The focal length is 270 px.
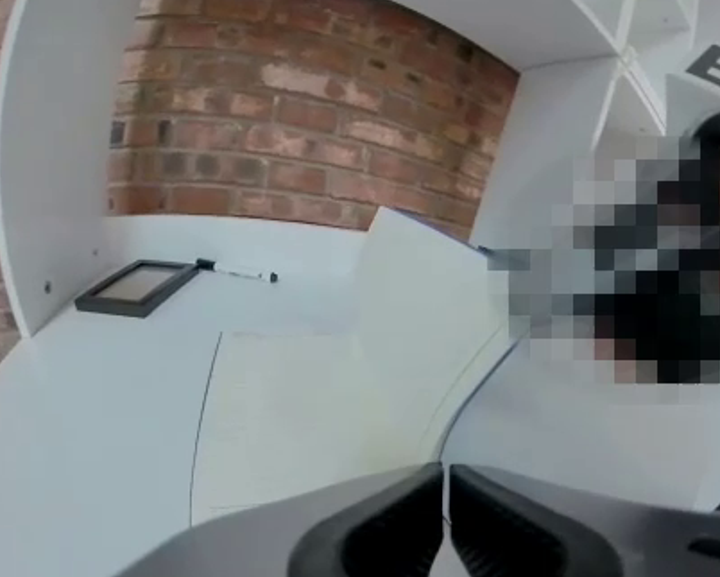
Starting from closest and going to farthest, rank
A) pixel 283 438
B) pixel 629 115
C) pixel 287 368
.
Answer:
pixel 283 438, pixel 287 368, pixel 629 115

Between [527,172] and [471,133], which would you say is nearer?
[527,172]

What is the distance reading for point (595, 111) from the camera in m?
0.30

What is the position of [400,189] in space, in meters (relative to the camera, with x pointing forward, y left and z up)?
(0.604, -0.083, 0.225)

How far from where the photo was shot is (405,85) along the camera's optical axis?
1.679ft

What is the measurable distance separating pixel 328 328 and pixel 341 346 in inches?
1.71

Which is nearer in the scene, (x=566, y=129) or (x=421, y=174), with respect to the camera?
(x=566, y=129)

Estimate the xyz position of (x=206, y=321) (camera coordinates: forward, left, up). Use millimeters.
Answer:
(324, 185, -34)

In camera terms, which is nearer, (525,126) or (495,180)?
(525,126)

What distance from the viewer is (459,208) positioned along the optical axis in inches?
25.64

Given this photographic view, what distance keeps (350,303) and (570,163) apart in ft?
1.41

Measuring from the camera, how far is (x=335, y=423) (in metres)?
0.20

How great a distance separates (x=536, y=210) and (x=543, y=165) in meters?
0.09

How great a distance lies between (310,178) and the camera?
557 millimetres

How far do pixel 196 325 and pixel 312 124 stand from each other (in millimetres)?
416

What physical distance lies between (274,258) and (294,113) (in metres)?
0.28

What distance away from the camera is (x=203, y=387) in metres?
0.23

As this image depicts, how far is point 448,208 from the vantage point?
2.117ft

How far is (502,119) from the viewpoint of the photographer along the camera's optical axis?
1.876 feet

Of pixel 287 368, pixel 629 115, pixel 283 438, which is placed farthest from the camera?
pixel 629 115

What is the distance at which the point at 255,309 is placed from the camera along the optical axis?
0.37 m

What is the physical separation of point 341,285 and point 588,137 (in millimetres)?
486

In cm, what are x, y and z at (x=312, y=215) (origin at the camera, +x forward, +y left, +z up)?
(58.7, 10.1, 15.1)
